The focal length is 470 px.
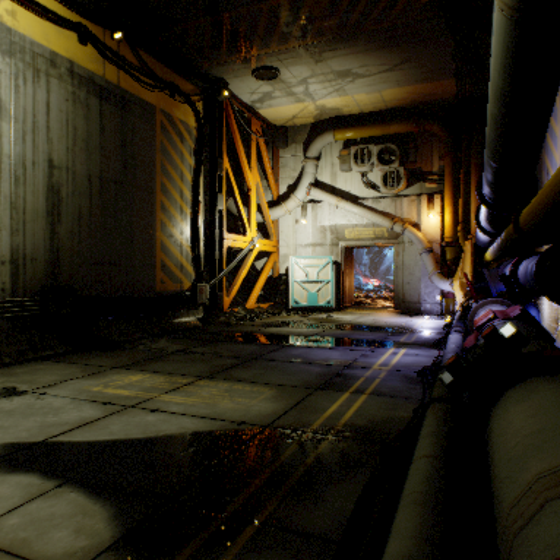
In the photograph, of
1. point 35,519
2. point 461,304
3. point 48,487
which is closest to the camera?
point 35,519

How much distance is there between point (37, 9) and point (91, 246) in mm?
4199

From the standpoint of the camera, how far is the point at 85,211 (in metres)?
8.88

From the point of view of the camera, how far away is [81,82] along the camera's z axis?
8.74 m

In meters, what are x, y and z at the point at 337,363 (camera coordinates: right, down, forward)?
(0.84, 1.25, 7.17)

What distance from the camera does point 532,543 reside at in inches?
52.1

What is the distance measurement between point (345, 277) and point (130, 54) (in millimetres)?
11422

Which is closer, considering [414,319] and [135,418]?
[135,418]

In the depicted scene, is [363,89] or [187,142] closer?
[187,142]

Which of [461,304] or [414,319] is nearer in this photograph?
[461,304]

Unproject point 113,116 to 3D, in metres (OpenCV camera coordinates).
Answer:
(-3.52, -3.46, 9.59)

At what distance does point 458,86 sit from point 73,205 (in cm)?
1215

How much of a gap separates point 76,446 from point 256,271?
603 inches

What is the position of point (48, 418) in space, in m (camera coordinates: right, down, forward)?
(-2.16, 1.28, 4.24)

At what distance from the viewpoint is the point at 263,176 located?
18738mm

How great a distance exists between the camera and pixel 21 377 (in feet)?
19.3

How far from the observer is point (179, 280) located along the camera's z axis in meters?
11.9

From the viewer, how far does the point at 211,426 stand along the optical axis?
4127 millimetres

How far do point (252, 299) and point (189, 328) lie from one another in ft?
16.5

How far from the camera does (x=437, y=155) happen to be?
1640cm

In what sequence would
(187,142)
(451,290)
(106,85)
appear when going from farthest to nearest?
(451,290), (187,142), (106,85)

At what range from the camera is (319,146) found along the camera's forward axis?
681 inches

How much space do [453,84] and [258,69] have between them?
6096mm
